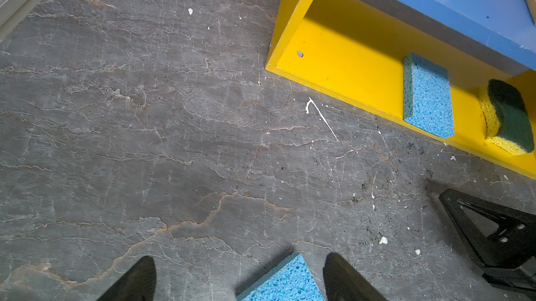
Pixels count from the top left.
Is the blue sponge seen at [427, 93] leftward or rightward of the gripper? Right.
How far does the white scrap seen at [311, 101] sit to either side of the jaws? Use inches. 4.0 inches right.
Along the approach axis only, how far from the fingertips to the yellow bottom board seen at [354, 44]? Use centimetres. 30.2 centimetres.
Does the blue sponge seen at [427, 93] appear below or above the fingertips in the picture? Above.
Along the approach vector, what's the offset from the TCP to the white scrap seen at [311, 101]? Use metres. 0.230 metres.
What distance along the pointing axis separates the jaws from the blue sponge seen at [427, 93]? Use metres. 0.258 metres.
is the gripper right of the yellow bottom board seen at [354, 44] No.
